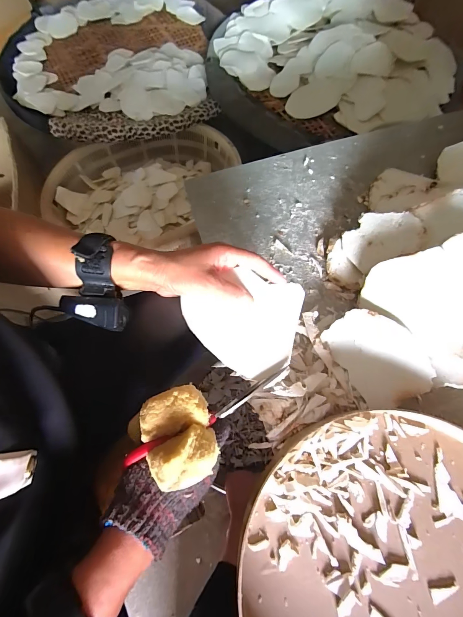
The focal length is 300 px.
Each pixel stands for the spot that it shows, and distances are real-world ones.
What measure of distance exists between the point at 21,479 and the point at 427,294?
431mm

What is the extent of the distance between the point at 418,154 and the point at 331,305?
32.3 centimetres

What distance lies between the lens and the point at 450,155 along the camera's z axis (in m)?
0.462

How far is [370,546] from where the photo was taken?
0.305m

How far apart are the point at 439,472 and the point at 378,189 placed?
378mm

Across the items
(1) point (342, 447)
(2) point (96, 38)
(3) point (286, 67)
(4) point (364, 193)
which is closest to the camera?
(1) point (342, 447)

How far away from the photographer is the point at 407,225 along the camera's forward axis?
15.00 inches

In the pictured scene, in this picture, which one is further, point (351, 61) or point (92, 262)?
point (351, 61)

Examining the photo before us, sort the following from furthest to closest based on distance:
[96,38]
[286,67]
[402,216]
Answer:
[96,38] > [286,67] > [402,216]

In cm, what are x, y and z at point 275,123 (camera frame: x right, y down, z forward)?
(13.6, -58.8, 93.9)

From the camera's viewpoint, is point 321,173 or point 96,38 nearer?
point 321,173

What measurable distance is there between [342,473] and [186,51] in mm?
1486

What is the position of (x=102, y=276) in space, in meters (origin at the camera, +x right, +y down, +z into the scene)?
(-0.133, -0.033, 0.296)

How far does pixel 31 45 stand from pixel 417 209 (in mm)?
1642

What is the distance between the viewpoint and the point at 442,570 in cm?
30.1

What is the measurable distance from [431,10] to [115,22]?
52.12 inches

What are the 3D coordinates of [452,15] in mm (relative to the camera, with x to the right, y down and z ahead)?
(893, -1193, 1234)

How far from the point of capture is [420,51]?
906mm

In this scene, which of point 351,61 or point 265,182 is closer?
point 265,182

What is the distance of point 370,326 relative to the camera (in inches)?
14.48

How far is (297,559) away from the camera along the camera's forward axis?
0.306 m

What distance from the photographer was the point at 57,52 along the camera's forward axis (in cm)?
117.3

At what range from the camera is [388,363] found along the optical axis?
1.184 ft
